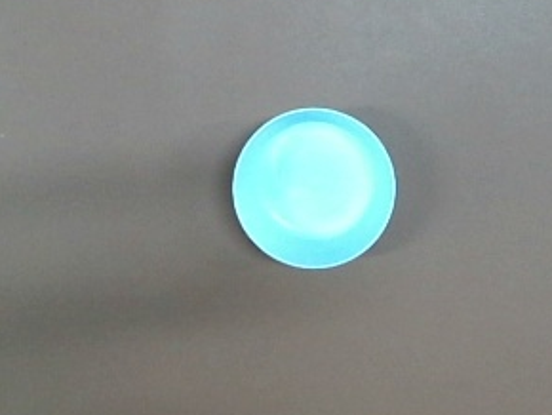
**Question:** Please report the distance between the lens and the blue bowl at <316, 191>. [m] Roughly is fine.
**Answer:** 0.59

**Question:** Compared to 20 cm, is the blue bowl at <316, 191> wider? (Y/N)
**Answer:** N

